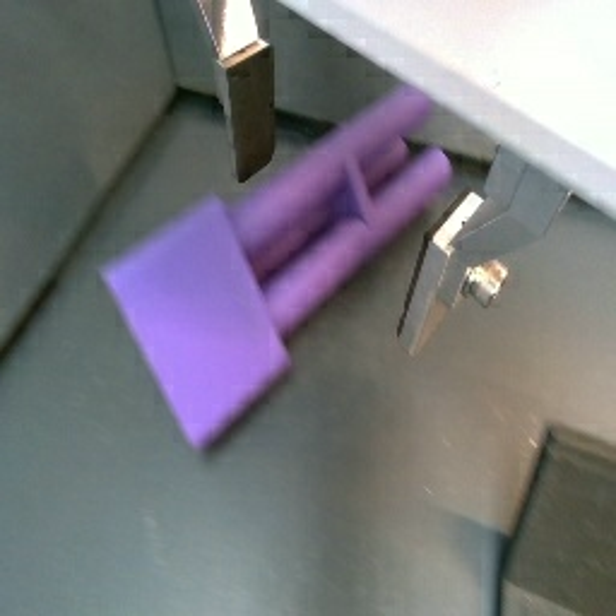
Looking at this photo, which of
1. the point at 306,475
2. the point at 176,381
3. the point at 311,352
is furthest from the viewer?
the point at 311,352

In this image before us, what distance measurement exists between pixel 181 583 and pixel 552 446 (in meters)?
0.120

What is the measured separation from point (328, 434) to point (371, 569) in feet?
0.125

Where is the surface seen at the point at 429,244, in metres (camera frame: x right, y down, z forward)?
(0.038, -0.015, 0.110)

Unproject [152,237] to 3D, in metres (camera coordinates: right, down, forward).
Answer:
(-0.076, -0.028, 0.193)

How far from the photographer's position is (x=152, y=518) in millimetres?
135

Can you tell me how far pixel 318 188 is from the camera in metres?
0.150

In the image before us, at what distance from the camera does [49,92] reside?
0.183 metres

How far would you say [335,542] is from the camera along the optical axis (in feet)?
0.426

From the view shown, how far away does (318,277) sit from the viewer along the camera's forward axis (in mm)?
150

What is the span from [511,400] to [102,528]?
0.523 ft

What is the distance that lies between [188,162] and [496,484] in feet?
0.638

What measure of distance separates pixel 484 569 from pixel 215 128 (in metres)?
0.216

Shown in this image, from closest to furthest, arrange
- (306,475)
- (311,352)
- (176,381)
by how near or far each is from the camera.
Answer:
(176,381), (306,475), (311,352)

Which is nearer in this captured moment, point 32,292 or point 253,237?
point 253,237

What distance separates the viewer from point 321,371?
0.518 ft

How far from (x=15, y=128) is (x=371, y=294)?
174mm

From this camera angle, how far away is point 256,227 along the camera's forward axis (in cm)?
13.7

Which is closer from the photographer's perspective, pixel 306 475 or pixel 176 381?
pixel 176 381

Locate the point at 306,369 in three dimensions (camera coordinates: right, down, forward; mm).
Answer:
(3, 18, 159)

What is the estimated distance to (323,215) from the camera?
0.538 ft

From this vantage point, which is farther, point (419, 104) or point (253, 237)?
point (419, 104)

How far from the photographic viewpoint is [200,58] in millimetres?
229
